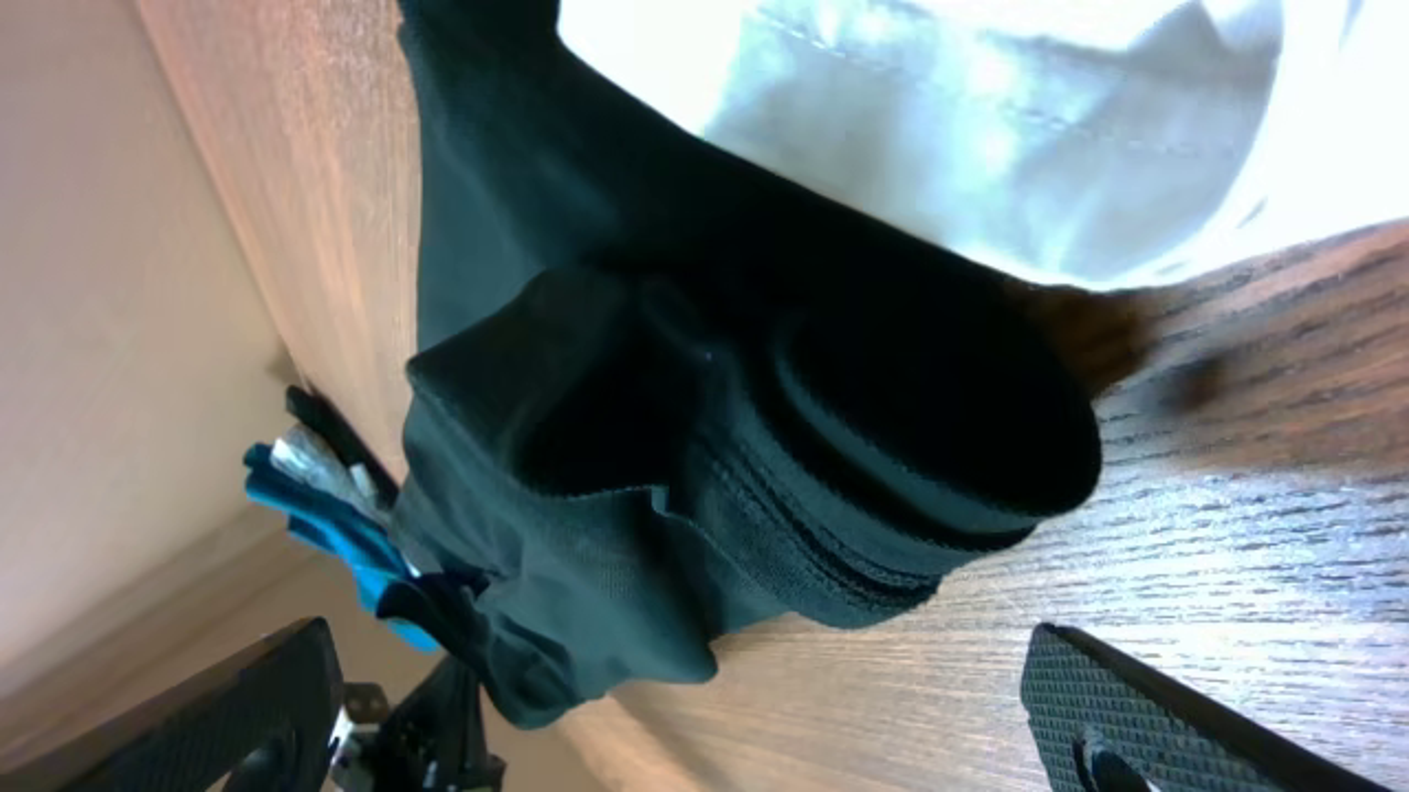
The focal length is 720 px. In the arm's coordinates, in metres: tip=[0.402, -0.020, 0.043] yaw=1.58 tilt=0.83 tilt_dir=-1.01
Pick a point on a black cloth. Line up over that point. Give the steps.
Black cloth: at (751, 416)
Going straight down, the gripper lands at: (815, 533)
Gap right in the picture ≈ -0.009 m
Gap up in the picture ≈ 0.026 m
Picture right, in the arm's axes = (cos(yaw), sin(yaw)) = (cos(1.58), sin(1.58)) = (-0.009, 1.000)
Picture up, in the arm's axes = (-sin(yaw), cos(yaw)) = (-1.000, -0.009)
Move = gap right × picture right + gap up × picture up = -0.009 × (-0.009, 1.000) + 0.026 × (-1.000, -0.009) = (-0.026, -0.009) m
Goal = tip + move = (0.402, -0.020) + (-0.026, -0.009) = (0.376, -0.029) m
Distance to move = √((-0.026)² + (-0.009)²) = 0.028 m
Already lined up (within 0.02 m)? 0.028 ≥ 0.02, so no
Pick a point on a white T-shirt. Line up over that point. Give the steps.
White T-shirt: at (1117, 144)
Going straight down, the gripper lands at: (815, 533)
Gap right in the picture ≈ 0.013 m
Gap up in the picture ≈ 0.060 m
Picture right, in the arm's axes = (cos(yaw), sin(yaw)) = (cos(1.58), sin(1.58)) = (-0.009, 1.000)
Picture up, in the arm's axes = (-sin(yaw), cos(yaw)) = (-1.000, -0.009)
Move = gap right × picture right + gap up × picture up = 0.013 × (-0.009, 1.000) + 0.060 × (-1.000, -0.009) = (-0.060, 0.012) m
Goal = tip + move = (0.402, -0.020) + (-0.060, 0.012) = (0.342, -0.008) m
Distance to move = √((-0.060)² + 0.012²) = 0.061 m
Already lined up (within 0.02 m)? 0.061 ≥ 0.02, so no
